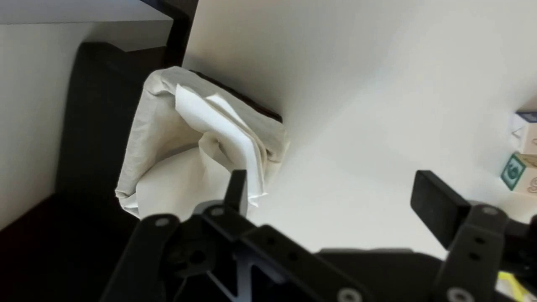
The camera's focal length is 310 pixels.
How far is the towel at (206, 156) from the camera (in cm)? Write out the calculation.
Actual size ≈ 15.0 cm
Edge pixels: (130, 133), (274, 177)
Apparent size = √((274 − 130)² + (177 − 133)²) = 151 px
Depth = focal length × actual size / apparent size = 310 × 15.0 / 151 = 30.8 cm
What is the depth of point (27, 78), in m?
0.619
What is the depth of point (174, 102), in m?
0.304
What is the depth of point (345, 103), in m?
0.328
